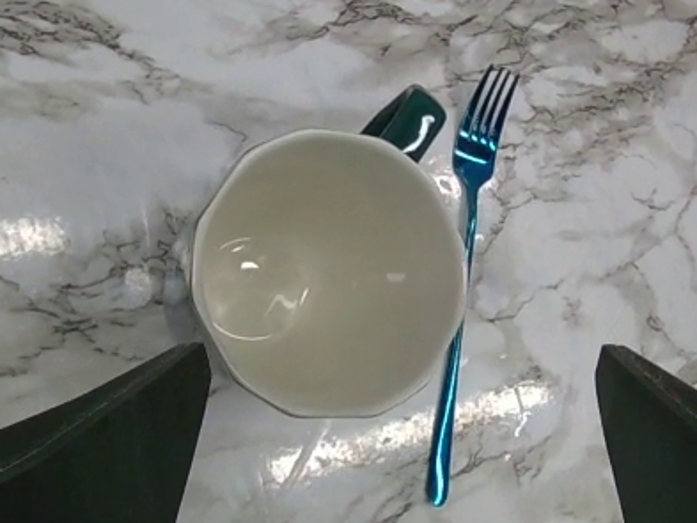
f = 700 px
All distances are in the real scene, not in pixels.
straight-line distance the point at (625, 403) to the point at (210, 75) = 24 centimetres
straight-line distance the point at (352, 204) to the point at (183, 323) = 10 centimetres
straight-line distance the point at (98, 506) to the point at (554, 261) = 30 centimetres
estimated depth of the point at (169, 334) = 29 centimetres
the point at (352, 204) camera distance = 24 centimetres
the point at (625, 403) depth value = 12 centimetres
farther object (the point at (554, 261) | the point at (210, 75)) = the point at (554, 261)
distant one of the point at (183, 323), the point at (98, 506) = the point at (183, 323)
